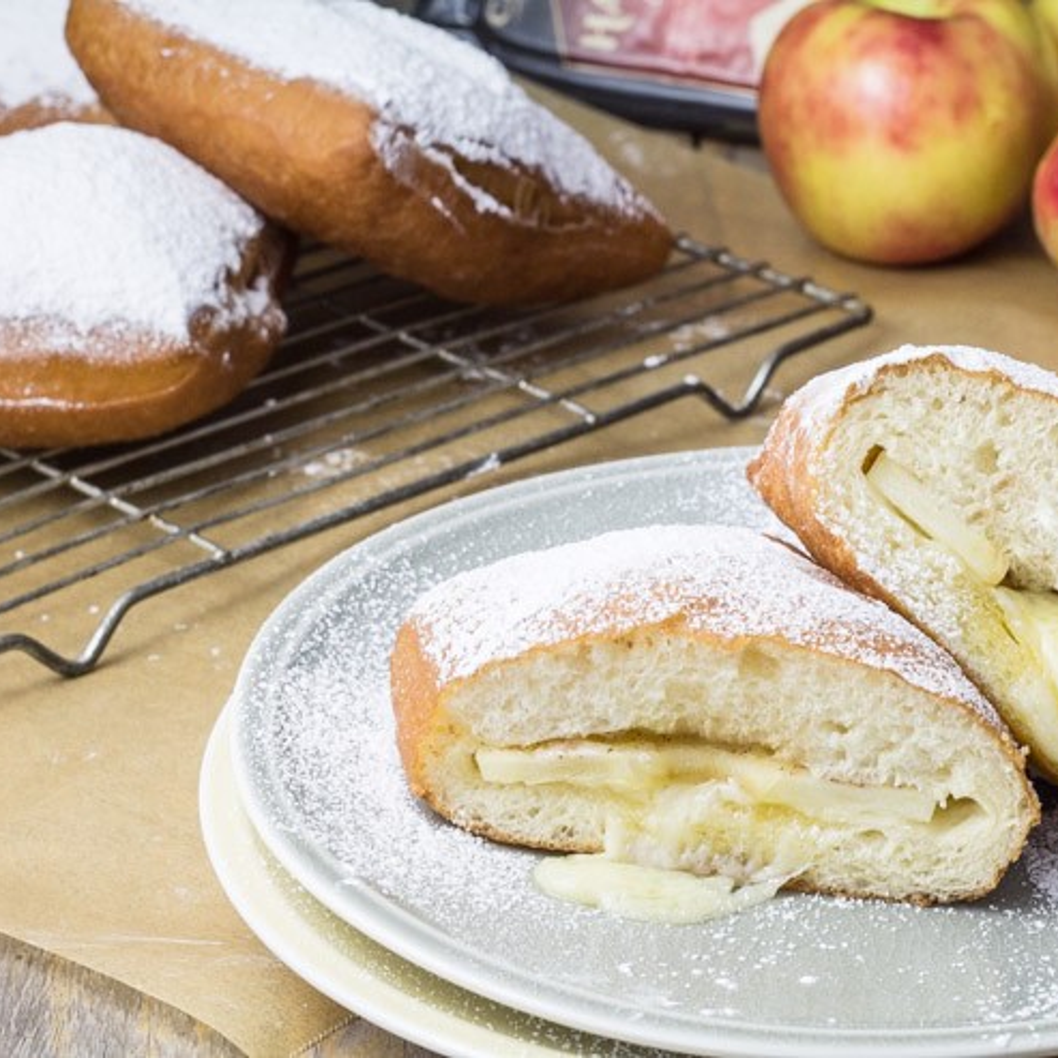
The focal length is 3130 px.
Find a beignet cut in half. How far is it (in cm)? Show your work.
Location: (707, 719)
Opposite edges: (398, 649), (1035, 803)
Size in pixels = √((1035 − 398)² + (803 − 649)²) = 655 px
True size ≈ 11.0 cm
Depth = focal length × true size / size in pixels = 3130 × 11.0 / 655 = 52.6 cm
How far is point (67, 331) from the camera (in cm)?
69.8
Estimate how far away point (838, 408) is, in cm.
54.8
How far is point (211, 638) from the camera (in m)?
0.659
